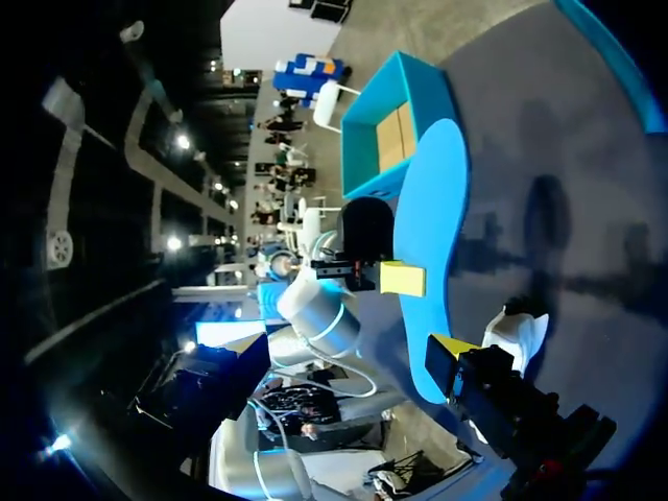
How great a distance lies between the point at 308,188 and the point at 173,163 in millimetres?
4288

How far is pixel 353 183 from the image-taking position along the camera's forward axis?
67.7cm

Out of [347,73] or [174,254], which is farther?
[174,254]

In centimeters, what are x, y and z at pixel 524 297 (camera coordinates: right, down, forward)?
(30.2, 7.1, 28.3)

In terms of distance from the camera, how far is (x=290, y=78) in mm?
2608

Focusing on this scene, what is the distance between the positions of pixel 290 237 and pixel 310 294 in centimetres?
289.7

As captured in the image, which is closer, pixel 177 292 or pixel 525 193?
pixel 525 193

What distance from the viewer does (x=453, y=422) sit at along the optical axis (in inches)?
15.64

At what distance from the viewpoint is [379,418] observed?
2.15 metres

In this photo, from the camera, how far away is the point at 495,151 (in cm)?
31.4

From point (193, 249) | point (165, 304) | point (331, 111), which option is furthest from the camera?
point (193, 249)

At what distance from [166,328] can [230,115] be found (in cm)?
672.2

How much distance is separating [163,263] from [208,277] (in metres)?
1.67

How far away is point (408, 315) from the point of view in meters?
0.19

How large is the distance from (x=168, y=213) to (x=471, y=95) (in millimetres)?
6855

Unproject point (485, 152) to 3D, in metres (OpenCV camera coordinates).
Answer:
(0.270, -0.205, 0.336)

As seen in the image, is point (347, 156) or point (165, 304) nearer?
point (347, 156)

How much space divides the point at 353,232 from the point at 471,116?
0.38 meters

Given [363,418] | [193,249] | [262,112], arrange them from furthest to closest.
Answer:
[193,249]
[262,112]
[363,418]

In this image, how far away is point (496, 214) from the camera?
0.34 metres

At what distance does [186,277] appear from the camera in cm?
543.0

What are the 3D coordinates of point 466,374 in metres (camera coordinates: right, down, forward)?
(0.046, 0.046, 0.068)

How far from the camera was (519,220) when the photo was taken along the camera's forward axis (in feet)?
0.96
